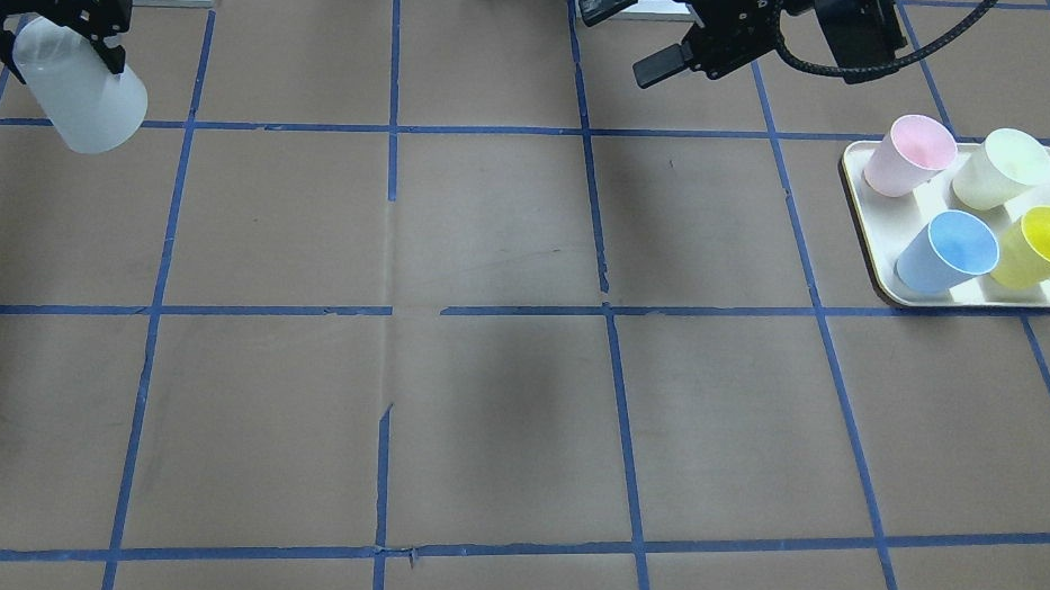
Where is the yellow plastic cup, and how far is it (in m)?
(1047, 241), 0.882 m
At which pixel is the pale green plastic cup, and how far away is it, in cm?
(1008, 163), 92.2 cm
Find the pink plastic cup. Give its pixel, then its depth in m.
(916, 149), 0.938 m
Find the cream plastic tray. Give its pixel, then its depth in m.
(922, 247), 0.851 m
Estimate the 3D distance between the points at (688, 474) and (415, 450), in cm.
27.2
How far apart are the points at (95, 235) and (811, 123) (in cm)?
87.7
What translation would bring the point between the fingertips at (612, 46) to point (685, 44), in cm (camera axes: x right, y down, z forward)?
5.8, -0.5, 1.8
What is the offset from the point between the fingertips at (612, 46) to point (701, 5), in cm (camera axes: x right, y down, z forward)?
5.1, -2.0, -4.3
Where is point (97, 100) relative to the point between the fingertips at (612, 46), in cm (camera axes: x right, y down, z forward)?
-37.5, 3.8, 0.5
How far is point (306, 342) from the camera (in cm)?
83.0
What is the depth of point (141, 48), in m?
1.012
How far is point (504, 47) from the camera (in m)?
1.041
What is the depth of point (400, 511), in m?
0.750
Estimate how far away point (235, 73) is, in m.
0.997
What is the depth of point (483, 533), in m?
0.745
